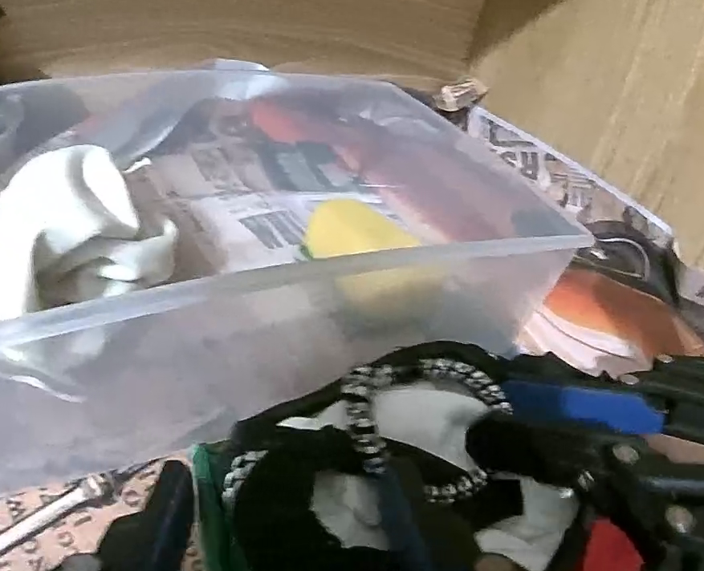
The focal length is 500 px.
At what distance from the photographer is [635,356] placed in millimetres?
236

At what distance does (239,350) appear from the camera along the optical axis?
0.123 m

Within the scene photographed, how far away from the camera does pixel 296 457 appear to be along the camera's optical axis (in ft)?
0.354

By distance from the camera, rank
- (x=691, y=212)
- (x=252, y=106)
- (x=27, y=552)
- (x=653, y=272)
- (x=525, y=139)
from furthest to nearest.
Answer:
1. (x=525, y=139)
2. (x=653, y=272)
3. (x=691, y=212)
4. (x=252, y=106)
5. (x=27, y=552)

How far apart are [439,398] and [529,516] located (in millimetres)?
48

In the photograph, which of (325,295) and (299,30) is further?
(299,30)

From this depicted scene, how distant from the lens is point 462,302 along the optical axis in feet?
0.556

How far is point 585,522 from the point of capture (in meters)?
0.110

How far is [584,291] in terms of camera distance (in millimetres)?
283

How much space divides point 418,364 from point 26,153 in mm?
214

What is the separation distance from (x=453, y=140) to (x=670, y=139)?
8.71 inches

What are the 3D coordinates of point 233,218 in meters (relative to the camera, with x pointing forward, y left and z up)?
(0.257, 0.063, 0.037)

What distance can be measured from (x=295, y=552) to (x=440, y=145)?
218 mm

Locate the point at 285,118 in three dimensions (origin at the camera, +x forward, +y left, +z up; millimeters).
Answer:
(273, 36, 98)

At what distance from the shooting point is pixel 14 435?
9.7cm

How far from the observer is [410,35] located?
0.424 m

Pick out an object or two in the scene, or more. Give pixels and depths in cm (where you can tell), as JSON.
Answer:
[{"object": "clear plastic bin", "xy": [161, 353]}, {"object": "crumpled white cloth", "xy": [65, 240], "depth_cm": 12.8}, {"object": "yellow sponge", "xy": [354, 232], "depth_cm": 21.7}, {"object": "side panel", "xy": [651, 72], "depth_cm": 31.9}]

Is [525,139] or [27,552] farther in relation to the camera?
[525,139]
